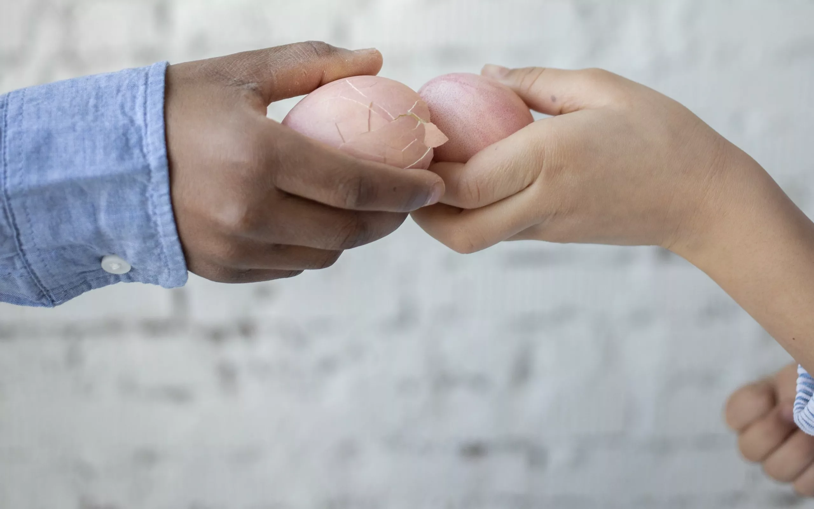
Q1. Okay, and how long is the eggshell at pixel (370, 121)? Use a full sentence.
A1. At its longest, the eggshell at pixel (370, 121) measures roughly 5.4 cm.

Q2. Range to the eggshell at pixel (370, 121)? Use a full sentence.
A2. The eggshell at pixel (370, 121) lies at roughly 30.3 cm from the camera.

